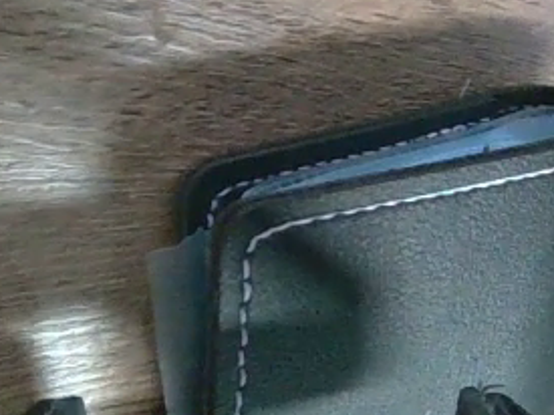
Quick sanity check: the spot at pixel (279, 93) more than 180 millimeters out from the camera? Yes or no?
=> No.
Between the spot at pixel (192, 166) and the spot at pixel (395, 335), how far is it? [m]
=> 0.035 meters.
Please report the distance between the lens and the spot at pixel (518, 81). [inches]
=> 5.3 inches.
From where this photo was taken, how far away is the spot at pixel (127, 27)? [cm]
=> 8.7 centimeters.
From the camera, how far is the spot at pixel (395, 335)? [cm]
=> 10.5 centimeters.
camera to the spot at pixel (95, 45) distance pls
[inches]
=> 3.4 inches.
